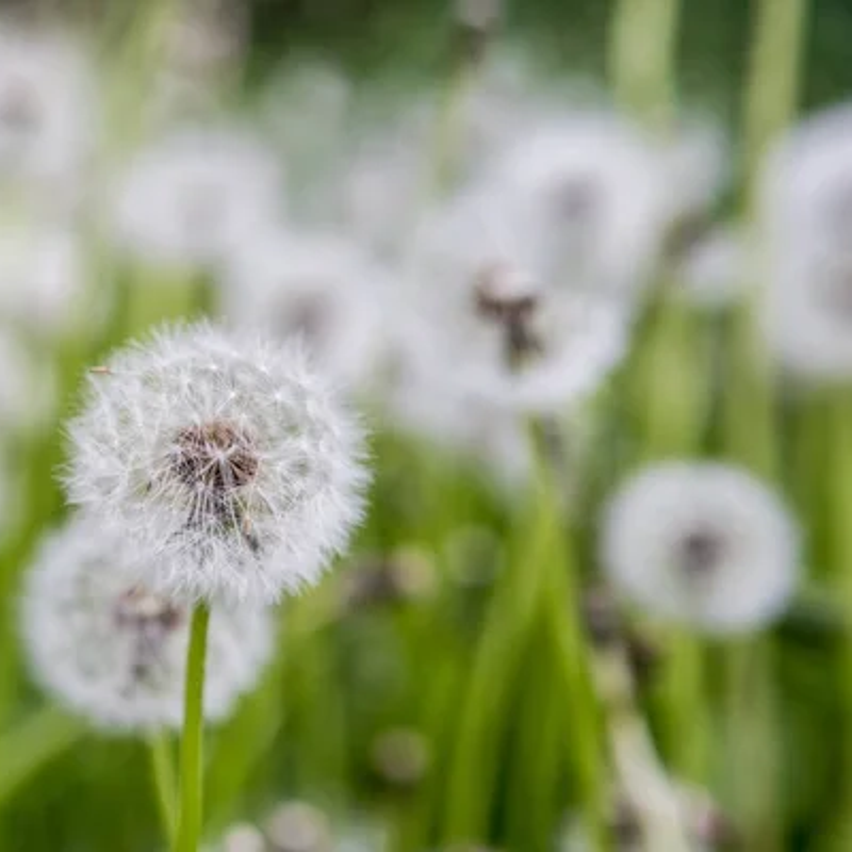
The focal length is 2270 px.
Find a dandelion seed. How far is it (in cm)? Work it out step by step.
Pixel: (220, 463)
Opposite edges: (90, 388), (348, 537)
Size in the image = √((348 − 90)² + (537 − 388)²) = 298 px
True size ≈ 4.3 cm
Distance from the camera = focal length × true size / size in the image = 2270 × 4.3 / 298 = 32.8 cm
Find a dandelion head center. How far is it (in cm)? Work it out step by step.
Pixel: (510, 312)
Opposite edges: (490, 267), (529, 361)
Size in the image = √((529 − 490)² + (361 − 267)²) = 102 px
True size ≈ 1.8 cm
Distance from the camera = focal length × true size / size in the image = 2270 × 1.8 / 102 = 40.1 cm
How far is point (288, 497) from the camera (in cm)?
32.9
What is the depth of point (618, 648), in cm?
42.9
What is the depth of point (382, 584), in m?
0.472
